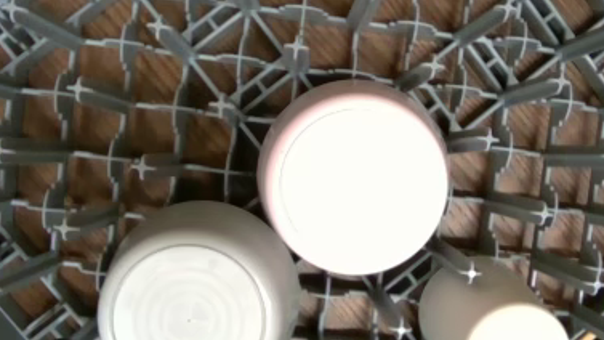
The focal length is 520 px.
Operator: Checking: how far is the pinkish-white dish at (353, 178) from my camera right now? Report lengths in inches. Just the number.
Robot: 10.8
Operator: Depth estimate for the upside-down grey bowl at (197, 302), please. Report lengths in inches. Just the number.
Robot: 11.1
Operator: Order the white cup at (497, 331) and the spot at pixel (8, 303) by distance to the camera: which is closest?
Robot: white cup at (497, 331)
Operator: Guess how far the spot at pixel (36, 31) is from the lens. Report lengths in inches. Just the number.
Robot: 13.3
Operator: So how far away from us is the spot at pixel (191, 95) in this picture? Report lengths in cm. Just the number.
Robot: 36.2
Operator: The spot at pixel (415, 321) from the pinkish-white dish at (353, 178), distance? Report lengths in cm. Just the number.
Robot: 14.9
